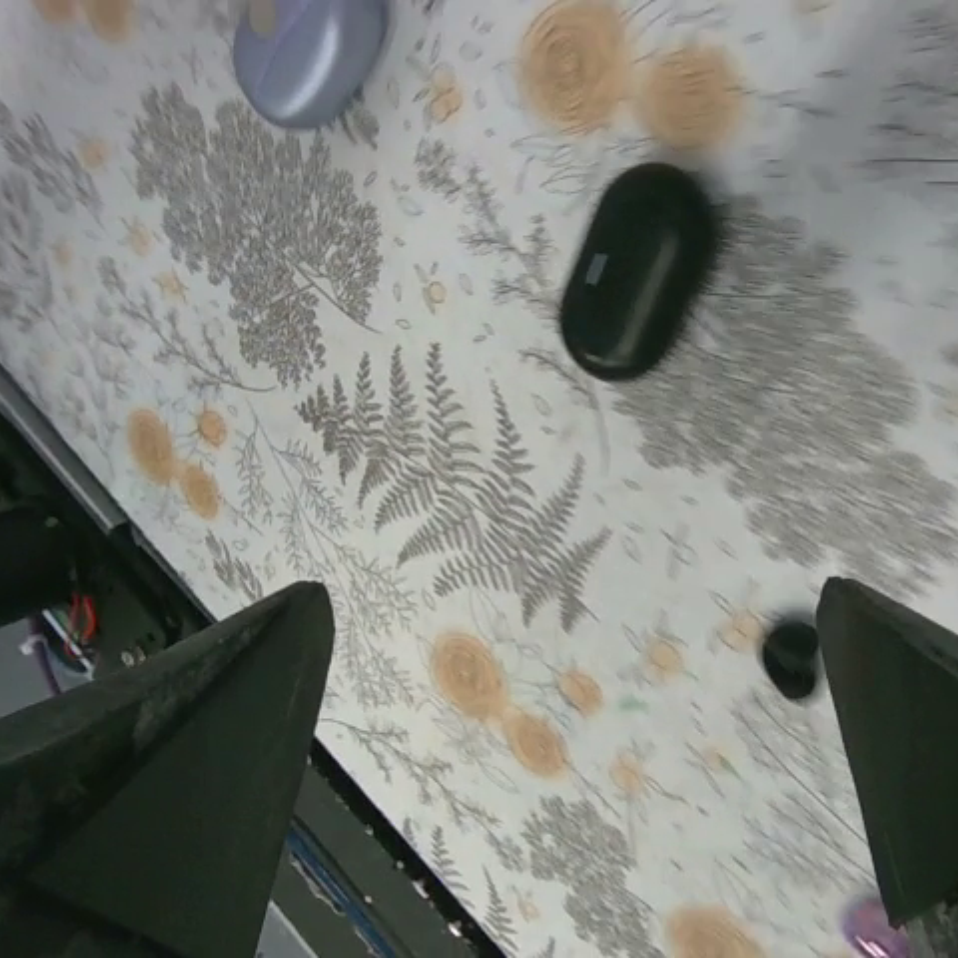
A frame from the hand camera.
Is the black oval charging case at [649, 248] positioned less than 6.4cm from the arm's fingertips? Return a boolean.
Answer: false
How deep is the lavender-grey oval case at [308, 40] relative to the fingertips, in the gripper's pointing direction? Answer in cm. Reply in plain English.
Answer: I'd say 21.6cm.
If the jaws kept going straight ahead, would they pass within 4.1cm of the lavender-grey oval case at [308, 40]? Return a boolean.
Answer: false
